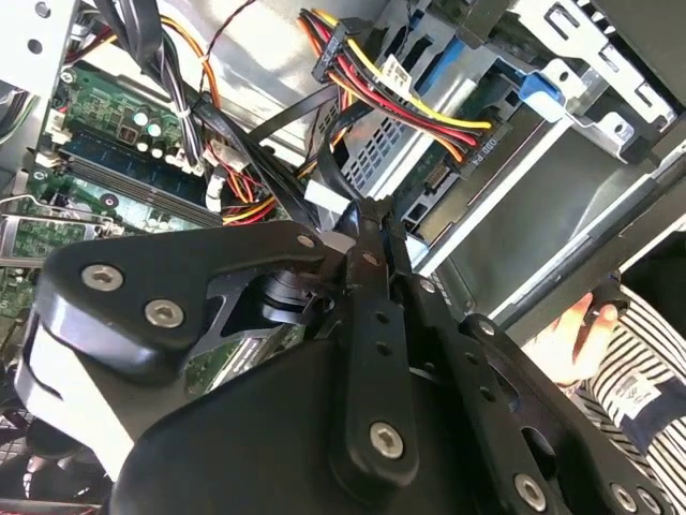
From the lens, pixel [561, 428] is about 3.6in away.
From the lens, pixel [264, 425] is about 2.5in away.
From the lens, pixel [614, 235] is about 6.9in away.
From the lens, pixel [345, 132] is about 9.3in away.
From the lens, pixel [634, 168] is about 6.7in away.
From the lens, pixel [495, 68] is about 6.1in away.
